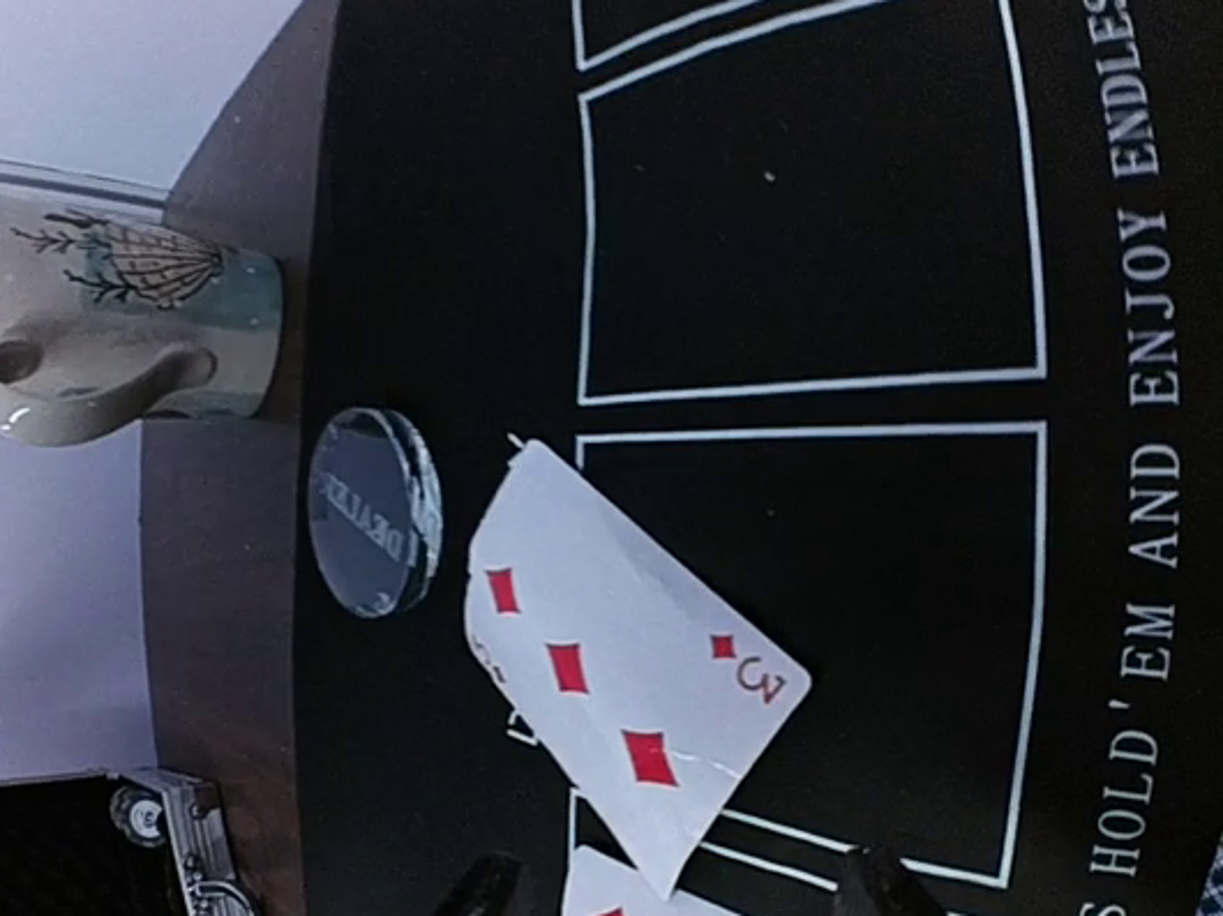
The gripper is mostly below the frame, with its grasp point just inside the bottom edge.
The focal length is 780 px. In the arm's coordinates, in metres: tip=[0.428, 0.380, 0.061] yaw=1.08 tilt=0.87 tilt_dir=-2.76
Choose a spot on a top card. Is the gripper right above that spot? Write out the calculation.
Top card: pixel (647, 684)
Going straight down, the gripper lands at: (834, 814)
Offset right in the image: about -0.035 m
Offset up in the image: about 0.021 m
Image right, in the arm's axes = (cos(yaw), sin(yaw)) = (cos(1.08), sin(1.08)) = (0.471, 0.882)
Image up, in the arm's axes = (-sin(yaw), cos(yaw)) = (-0.882, 0.471)
Move = offset right * image right + offset up * image up = -0.035 * (0.471, 0.882) + 0.021 * (-0.882, 0.471) = (-0.035, -0.021) m
Target = tip + move = (0.428, 0.380) + (-0.035, -0.021) = (0.393, 0.359) m
Length of the move = sqrt((-0.035)^2 + (-0.021)^2) = 0.041 m
Lined up (within 0.02 m)? 0.041 >= 0.02, so no
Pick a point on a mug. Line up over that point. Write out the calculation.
Mug: pixel (98, 324)
Going straight down, the gripper lands at: (834, 814)
Offset right in the image: about -0.239 m
Offset up in the image: about 0.126 m
Image right, in the arm's axes = (cos(yaw), sin(yaw)) = (cos(1.08), sin(1.08)) = (0.471, 0.882)
Image up, in the arm's axes = (-sin(yaw), cos(yaw)) = (-0.882, 0.471)
Move = offset right * image right + offset up * image up = -0.239 * (0.471, 0.882) + 0.126 * (-0.882, 0.471) = (-0.224, -0.151) m
Target = tip + move = (0.428, 0.380) + (-0.224, -0.151) = (0.204, 0.229) m
Length of the move = sqrt((-0.224)^2 + (-0.151)^2) = 0.270 m
Lined up to begin with (within 0.02 m)? 0.270 >= 0.02, so no
